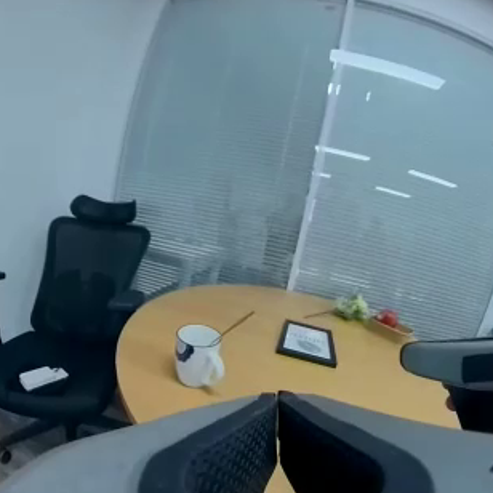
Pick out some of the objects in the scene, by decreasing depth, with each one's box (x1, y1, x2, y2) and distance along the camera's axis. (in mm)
wooden tray: [365, 319, 415, 344]; 755 mm
white mug: [176, 325, 224, 387]; 371 mm

